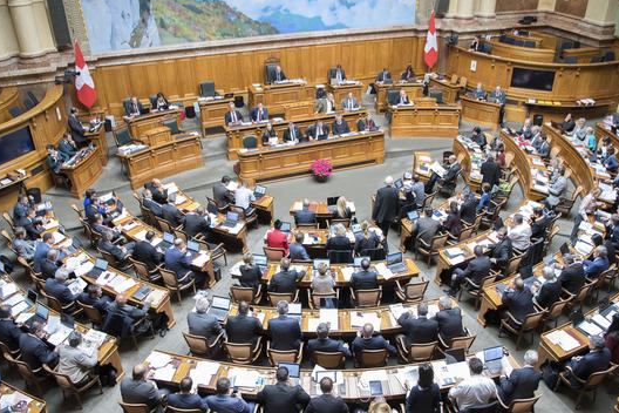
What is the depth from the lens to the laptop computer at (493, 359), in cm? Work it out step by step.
Edges: (493, 346), (493, 373)
Actual size across the line of sight ≈ 37.9 cm
Size in the image = 373 - 346 = 27 px
Focal length ≈ 530 px
Distance = focal length × actual size / size in the image = 530 × 37.9 / 27 = 744.0 cm
